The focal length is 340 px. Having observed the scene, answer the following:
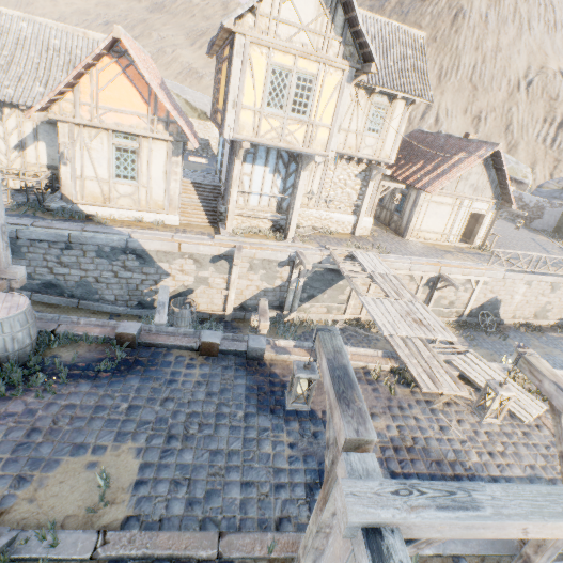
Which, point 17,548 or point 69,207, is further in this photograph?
point 69,207

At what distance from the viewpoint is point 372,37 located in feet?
48.4

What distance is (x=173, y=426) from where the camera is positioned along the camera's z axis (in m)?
5.97

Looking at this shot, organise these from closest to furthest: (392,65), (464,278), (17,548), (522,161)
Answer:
1. (17,548)
2. (392,65)
3. (464,278)
4. (522,161)

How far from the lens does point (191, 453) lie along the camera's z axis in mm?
5603

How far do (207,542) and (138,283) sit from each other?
10.4m

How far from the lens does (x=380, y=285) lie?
39.8 feet

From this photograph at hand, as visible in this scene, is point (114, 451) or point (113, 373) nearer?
point (114, 451)

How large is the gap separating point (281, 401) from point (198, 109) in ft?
116

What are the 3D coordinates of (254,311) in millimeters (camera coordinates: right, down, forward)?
(-1129, 1285, 15168)

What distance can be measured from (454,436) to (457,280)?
12.2 meters

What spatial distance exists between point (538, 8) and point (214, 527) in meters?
105

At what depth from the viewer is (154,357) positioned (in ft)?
24.1

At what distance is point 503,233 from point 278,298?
74.9 feet

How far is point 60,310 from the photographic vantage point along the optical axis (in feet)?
41.6

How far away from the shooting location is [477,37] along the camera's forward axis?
64049 millimetres

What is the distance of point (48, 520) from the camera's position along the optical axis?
4.52m

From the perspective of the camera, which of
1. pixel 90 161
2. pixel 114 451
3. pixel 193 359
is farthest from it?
pixel 90 161

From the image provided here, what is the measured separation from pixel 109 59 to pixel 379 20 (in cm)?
1197

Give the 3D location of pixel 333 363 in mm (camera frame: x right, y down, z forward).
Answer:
(525, 805, 3383)

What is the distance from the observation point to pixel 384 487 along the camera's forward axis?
7.47 ft

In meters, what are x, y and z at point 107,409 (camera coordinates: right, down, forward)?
(-2.92, 2.15, 6.05)

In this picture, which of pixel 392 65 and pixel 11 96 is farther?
pixel 392 65
